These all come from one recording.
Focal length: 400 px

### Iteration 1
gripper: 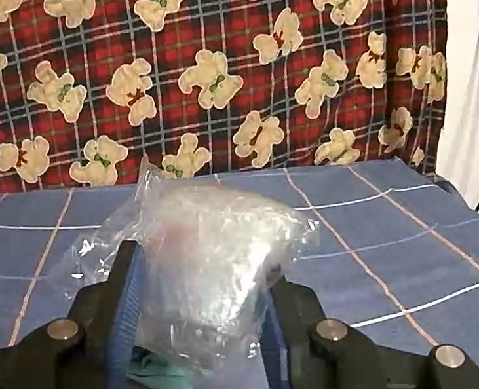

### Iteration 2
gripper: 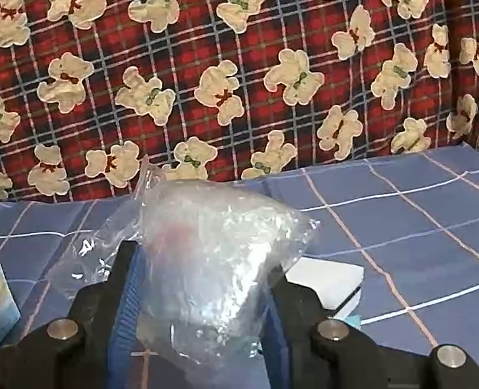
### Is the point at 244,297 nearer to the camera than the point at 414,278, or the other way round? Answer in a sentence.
The point at 244,297 is closer.

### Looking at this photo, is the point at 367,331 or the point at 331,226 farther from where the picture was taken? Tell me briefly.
Probably the point at 331,226.

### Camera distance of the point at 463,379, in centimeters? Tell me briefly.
About 6.5 centimeters from the camera.

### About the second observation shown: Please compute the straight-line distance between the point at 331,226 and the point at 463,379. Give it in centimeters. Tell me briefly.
Best guess: 32.2 centimeters.

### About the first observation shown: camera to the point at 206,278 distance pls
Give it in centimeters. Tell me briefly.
Maybe 9.9 centimeters.

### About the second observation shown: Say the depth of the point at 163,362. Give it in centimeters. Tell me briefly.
Looks like 23.7 centimeters.

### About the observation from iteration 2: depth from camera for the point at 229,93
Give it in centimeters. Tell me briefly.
Approximately 48.6 centimeters.

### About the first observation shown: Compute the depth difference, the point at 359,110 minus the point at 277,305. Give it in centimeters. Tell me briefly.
About 43.8 centimeters further away.

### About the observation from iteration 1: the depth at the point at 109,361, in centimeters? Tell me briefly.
7.3 centimeters or so.

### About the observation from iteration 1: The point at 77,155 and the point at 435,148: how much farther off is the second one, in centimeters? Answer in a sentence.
The point at 435,148 is 8.3 centimeters farther back.

